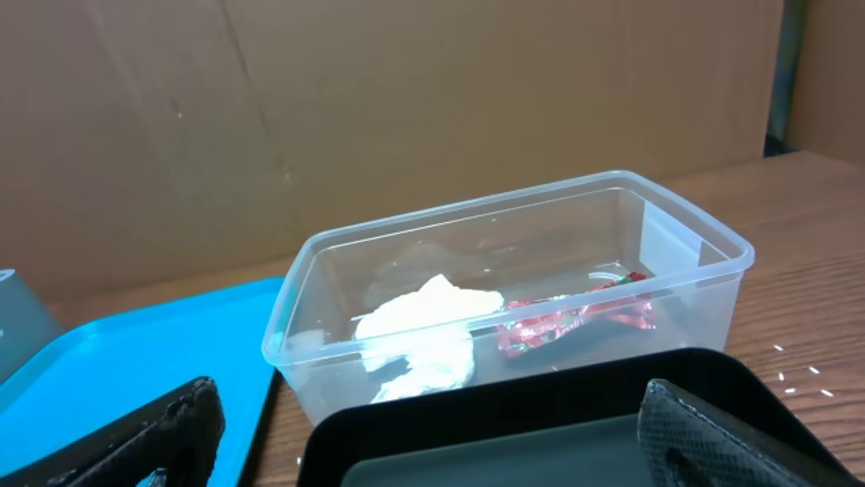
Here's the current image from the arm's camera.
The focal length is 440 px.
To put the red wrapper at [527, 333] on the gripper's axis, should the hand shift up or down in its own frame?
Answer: down
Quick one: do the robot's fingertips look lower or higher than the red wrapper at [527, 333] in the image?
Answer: lower
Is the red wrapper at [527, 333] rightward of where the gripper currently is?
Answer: yep
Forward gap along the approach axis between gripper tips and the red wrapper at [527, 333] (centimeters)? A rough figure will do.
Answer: 16 centimeters
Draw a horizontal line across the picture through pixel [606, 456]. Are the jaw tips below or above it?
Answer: above
